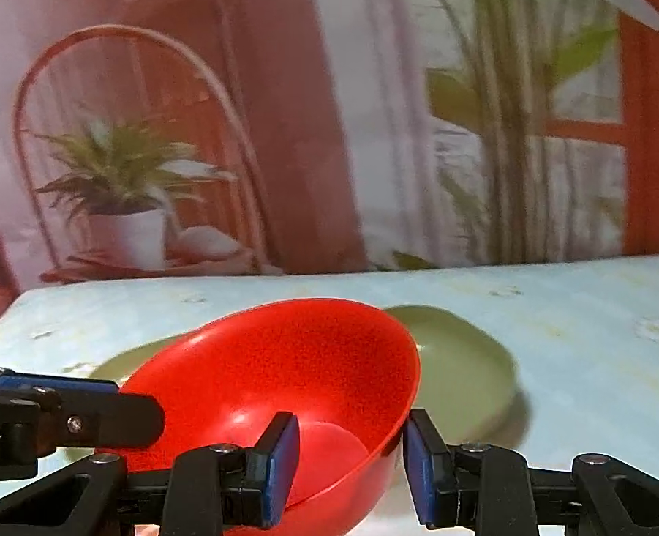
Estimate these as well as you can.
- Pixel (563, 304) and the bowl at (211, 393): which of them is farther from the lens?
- Pixel (563, 304).
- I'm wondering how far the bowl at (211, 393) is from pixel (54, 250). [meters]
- 0.730 m.
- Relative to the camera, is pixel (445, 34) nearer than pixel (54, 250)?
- Yes.
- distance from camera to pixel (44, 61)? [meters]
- 0.638 m.
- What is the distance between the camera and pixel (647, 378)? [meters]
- 0.314 m.
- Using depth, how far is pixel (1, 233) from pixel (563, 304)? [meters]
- 0.880 m.
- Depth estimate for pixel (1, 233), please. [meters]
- 0.838 m.
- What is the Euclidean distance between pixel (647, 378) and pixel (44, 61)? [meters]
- 0.769 m.
